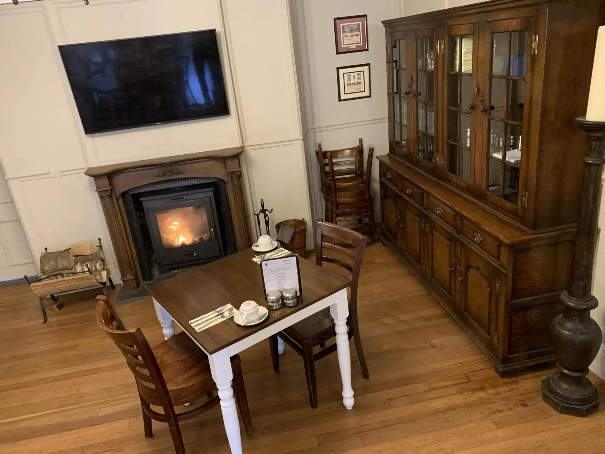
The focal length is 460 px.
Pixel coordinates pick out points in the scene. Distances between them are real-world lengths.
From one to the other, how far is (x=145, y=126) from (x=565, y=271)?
3192 mm

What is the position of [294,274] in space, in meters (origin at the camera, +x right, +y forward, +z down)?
(-0.04, 2.09, 0.22)

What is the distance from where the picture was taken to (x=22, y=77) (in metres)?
3.58

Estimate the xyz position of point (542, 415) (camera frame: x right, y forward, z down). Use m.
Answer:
(1.20, 2.30, 0.94)

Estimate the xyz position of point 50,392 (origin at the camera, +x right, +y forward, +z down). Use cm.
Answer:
(-159, 290, 104)

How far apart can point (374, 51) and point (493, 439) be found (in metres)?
3.37

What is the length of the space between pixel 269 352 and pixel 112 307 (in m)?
1.18

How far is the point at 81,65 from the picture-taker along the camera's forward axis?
11.7ft

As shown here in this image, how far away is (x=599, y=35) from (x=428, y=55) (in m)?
1.44

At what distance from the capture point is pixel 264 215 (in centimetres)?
405

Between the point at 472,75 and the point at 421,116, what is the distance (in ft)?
2.72

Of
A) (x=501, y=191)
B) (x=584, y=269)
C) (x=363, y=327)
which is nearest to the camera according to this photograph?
(x=584, y=269)

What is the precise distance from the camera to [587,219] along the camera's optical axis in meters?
2.03

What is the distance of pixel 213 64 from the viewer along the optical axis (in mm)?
3684

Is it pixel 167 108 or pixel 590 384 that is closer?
pixel 590 384

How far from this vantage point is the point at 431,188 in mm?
3115

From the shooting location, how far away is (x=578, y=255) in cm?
210

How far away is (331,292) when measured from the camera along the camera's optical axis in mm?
2172

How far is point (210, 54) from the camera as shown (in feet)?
12.0

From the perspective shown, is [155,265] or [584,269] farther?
[155,265]

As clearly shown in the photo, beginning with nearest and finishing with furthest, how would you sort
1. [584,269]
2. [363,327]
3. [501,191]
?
1. [584,269]
2. [501,191]
3. [363,327]

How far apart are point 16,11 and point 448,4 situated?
10.3 ft
